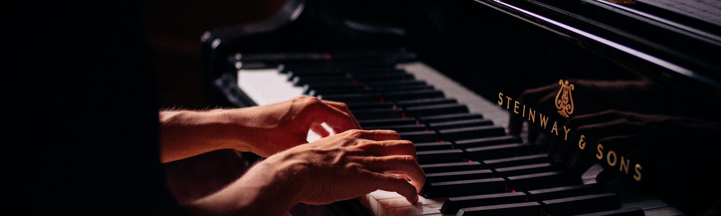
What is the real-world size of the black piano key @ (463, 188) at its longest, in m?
The span of the black piano key @ (463, 188) along its longest direction is 0.088 meters.
